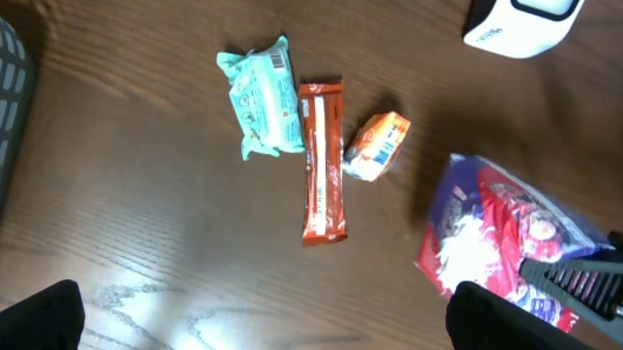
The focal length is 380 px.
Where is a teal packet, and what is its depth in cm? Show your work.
Position in the image: (259, 72)
Edge pixels: (232, 104), (295, 93)
Apparent size = sqrt((295 - 232)^2 + (104 - 93)^2) = 64 px
Actual size ≈ 6.8 cm
Depth = focal length * actual size / apparent size = 380 * 6.8 / 64 = 40.4 cm
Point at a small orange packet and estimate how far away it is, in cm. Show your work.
Position in the image: (322, 95)
Edge pixels: (320, 84), (324, 244)
Apparent size = sqrt((324 - 320)^2 + (244 - 84)^2) = 160 px
Actual size ≈ 17.7 cm
Depth = focal length * actual size / apparent size = 380 * 17.7 / 160 = 42.0 cm
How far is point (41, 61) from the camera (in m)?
0.399
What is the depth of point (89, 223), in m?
0.413
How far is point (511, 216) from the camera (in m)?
0.307
